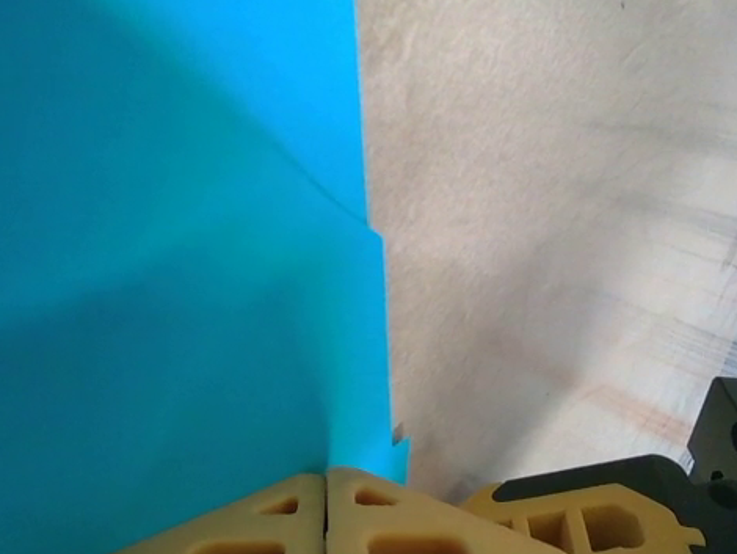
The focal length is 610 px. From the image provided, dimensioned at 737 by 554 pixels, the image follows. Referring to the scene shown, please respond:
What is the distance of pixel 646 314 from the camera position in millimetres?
241

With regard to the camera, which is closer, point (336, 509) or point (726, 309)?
point (336, 509)

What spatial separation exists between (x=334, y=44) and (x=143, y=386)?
4.1 centimetres

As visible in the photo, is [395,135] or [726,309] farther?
[726,309]

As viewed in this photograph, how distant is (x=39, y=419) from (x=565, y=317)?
0.135 meters

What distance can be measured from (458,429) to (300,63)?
0.093 meters

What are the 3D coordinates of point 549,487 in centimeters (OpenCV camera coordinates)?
(3.9, 4.5, 13.5)

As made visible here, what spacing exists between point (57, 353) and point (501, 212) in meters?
0.080

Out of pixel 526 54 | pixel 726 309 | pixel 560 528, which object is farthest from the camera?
pixel 726 309

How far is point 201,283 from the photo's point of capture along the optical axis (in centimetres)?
6.1

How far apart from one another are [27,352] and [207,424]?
25 millimetres

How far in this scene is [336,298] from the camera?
80 mm

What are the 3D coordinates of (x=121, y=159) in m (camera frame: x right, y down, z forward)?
(-0.021, -0.010, 0.050)

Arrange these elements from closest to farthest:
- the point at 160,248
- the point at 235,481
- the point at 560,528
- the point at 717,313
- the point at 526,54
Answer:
1. the point at 160,248
2. the point at 235,481
3. the point at 526,54
4. the point at 560,528
5. the point at 717,313

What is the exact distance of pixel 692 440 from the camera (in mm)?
154

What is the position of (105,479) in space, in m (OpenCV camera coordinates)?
(-0.027, 0.021, 0.060)

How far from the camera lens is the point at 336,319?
0.268ft

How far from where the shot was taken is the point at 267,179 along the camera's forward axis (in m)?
0.063

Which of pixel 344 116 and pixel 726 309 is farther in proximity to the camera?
pixel 726 309

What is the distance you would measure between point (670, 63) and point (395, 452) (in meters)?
0.117

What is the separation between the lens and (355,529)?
0.236 ft

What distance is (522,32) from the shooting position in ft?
0.311

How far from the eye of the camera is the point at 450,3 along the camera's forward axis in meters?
0.078
